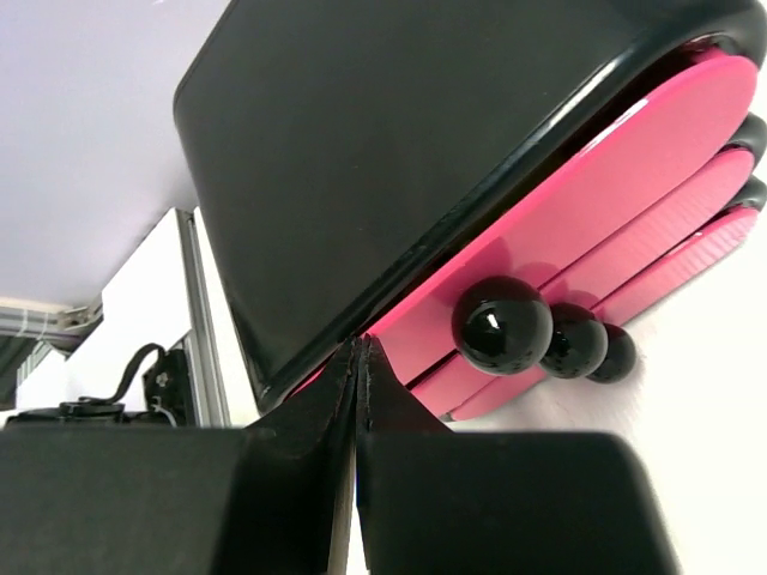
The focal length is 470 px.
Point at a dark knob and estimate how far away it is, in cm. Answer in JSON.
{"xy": [618, 362], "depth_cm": 22.8}
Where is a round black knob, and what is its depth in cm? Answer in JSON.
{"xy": [501, 318], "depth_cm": 13.6}
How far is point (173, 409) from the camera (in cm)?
51.9
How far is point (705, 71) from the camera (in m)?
0.11
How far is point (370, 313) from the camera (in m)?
0.14
